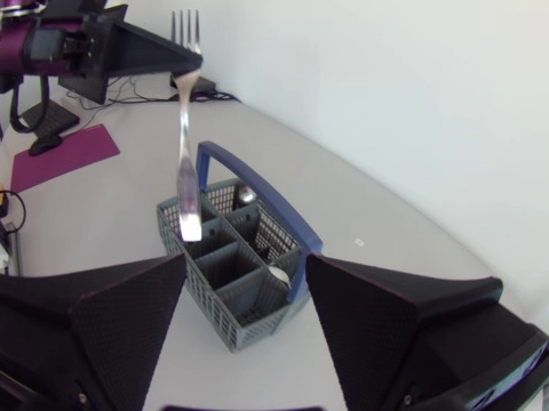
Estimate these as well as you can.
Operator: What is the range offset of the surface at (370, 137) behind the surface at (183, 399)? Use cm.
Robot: 46.4 centimetres
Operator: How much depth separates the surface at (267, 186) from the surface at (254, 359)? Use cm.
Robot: 6.1 centimetres
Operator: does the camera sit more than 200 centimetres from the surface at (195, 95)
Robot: no
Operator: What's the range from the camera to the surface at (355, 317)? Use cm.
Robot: 7.2 centimetres
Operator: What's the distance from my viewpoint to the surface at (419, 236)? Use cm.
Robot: 58.6 centimetres
